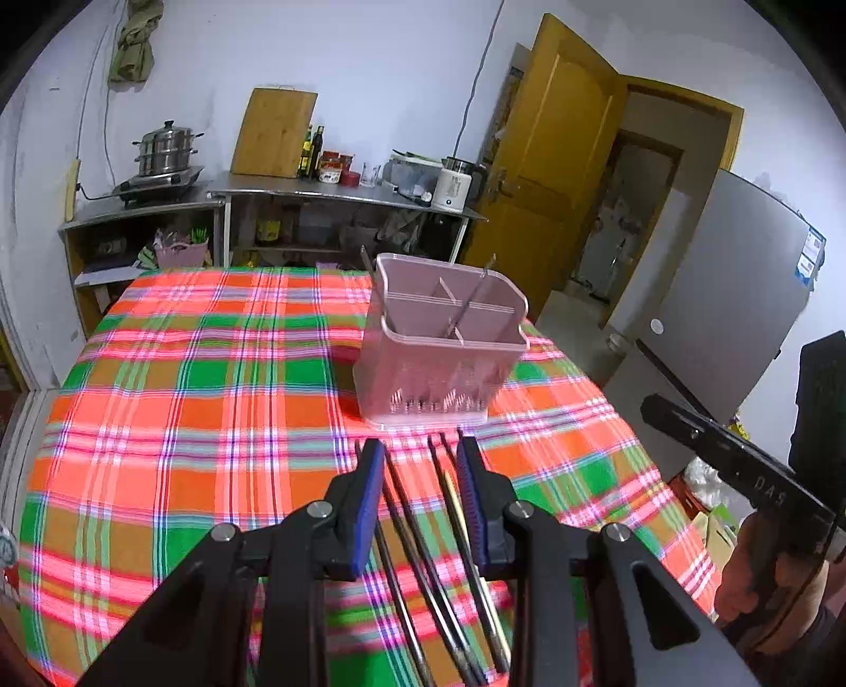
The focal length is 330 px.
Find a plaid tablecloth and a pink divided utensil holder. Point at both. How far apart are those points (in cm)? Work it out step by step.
Plaid tablecloth: at (201, 381), depth ≈ 28.2 cm
Pink divided utensil holder: at (444, 349), depth ≈ 27.0 cm
Difference in the image plane ≈ 24.7 cm
Depth difference = 28.2 - 27.0 = 1.2 cm
Total distance = sqrt(difference in the image plane^2 + depth difference^2) = sqrt(24.7^2 + 1.2^2) = 24.7 cm
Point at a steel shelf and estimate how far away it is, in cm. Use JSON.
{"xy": [339, 196], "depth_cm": 106.3}
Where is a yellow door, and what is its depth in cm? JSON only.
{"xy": [550, 159], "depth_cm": 135.6}
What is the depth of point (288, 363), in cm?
33.8
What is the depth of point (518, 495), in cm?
29.1
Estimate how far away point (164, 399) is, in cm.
24.9
